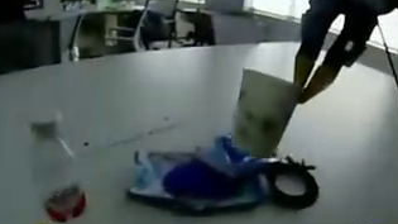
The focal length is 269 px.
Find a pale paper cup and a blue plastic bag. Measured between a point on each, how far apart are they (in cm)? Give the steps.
Pale paper cup: at (263, 112), depth ~ 25.8 cm
Blue plastic bag: at (201, 177), depth ~ 40.5 cm
Difference in the image plane ~ 12.5 cm
Depth difference = 40.5 - 25.8 = 14.7 cm
Distance = sqrt(difference in the image plane**2 + depth difference**2) = sqrt(12.5**2 + 14.7**2) = 19.3 cm
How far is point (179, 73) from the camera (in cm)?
88.3
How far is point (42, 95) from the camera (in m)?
0.632
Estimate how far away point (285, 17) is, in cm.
268.6
